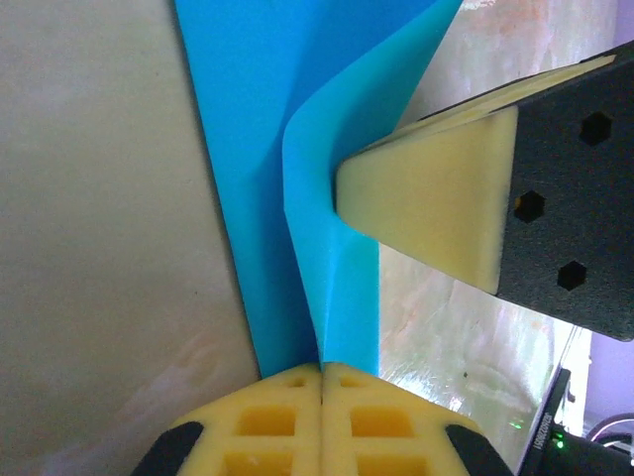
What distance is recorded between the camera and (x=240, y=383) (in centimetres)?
8.2

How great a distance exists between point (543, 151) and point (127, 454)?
0.090 metres

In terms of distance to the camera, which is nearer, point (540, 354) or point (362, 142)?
point (362, 142)

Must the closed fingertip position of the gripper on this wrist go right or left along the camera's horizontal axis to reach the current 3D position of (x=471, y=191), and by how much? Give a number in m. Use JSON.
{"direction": "right", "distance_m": 0.028}

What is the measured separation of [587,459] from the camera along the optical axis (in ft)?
1.072

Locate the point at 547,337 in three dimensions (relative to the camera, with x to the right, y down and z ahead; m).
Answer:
(0.203, 0.088, 0.339)

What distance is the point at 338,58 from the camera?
8.3 centimetres

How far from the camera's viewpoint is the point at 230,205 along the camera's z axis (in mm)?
73

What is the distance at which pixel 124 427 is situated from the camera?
0.211ft

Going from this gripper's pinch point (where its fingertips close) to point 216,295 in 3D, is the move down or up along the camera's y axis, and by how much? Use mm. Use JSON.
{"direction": "up", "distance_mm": 19}

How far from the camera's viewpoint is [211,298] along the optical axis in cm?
7.4

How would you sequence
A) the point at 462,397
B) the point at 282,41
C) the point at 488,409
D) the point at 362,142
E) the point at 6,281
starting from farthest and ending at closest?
the point at 488,409 → the point at 462,397 → the point at 362,142 → the point at 282,41 → the point at 6,281

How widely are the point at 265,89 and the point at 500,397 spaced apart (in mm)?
249

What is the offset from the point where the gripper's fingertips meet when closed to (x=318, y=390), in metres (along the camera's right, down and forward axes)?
(-0.001, 0.000, -0.019)

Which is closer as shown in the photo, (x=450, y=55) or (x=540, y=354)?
(x=450, y=55)

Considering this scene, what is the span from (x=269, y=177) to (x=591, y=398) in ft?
2.541

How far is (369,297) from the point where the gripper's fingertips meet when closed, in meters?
0.023

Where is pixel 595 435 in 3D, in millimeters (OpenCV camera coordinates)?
(291, 207, 403)

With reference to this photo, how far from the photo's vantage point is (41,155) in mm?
51

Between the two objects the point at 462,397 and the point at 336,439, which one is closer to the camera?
the point at 336,439

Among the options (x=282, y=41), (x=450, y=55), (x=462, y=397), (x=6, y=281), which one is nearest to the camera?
(x=6, y=281)

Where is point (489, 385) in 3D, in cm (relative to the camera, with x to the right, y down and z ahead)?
(9.9, 8.5, 22.2)

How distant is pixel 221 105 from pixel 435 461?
6.6 cm

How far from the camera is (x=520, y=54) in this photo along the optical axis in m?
0.192

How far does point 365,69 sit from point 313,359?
0.222ft

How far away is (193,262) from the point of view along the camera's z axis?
70mm
